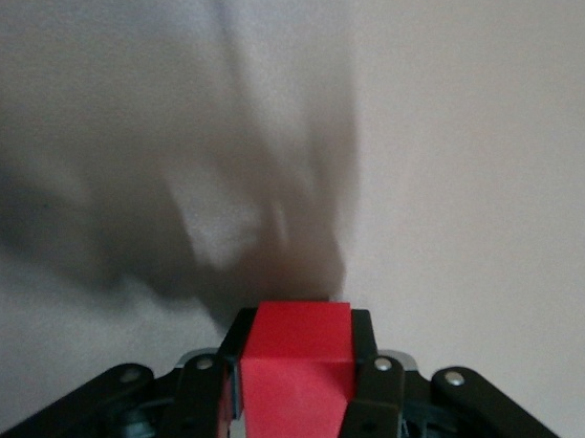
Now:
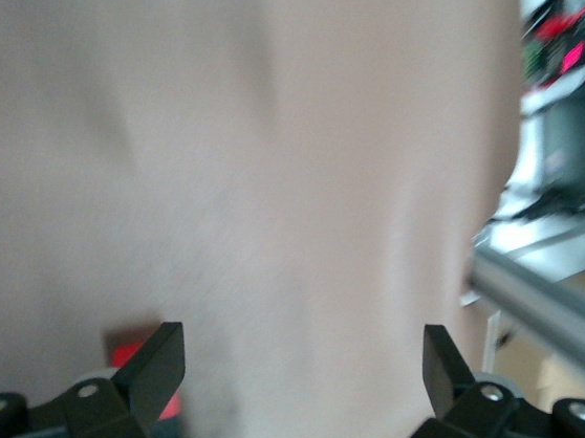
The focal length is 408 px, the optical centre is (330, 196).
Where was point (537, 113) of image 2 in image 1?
out of view
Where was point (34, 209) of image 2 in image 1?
[127, 0]
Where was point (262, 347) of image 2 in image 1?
[461, 300]
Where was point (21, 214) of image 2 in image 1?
[103, 10]
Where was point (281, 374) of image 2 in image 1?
[477, 342]
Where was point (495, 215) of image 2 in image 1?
out of view
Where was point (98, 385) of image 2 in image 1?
on the gripper
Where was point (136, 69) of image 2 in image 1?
out of view
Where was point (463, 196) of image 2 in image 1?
out of view
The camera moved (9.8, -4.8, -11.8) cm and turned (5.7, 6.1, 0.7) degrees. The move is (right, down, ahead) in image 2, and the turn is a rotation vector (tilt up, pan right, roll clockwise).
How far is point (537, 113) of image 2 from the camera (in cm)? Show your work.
Same point in image 1: out of view, so can't triangulate
Depth by eye ≈ 36.9 cm
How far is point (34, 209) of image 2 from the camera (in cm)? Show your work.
Same point in image 1: (127, 0)
Lens distortion: small
Corrected for the turn = (127, 0) rotated by (-5.7, -6.1, -0.7) degrees = (78, 41)
Parallax in y = 41 - 209 = -168 px
Pixels from centre = 41 - 196 = -155 px
Depth = (focal length × move down - pixels from centre × move ahead) / parallax = (408 × (-4.8) - (-155) × (-11.8)) / (-168) = (-1958.4 - 1829) / (-168) = -3787.4 / (-168) = 22.5 cm
